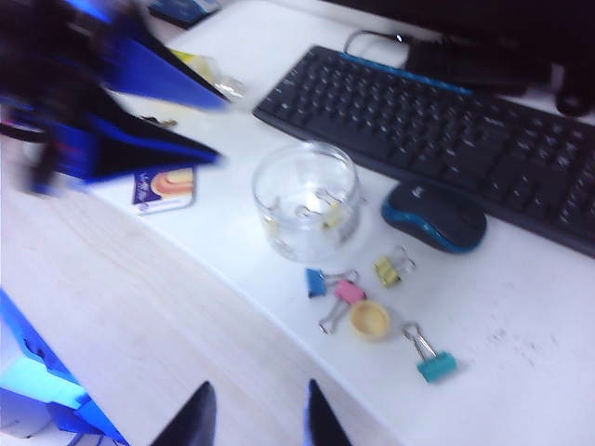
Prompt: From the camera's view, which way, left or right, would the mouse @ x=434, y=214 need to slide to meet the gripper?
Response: left

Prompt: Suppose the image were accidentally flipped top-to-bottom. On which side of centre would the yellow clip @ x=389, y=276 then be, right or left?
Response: right

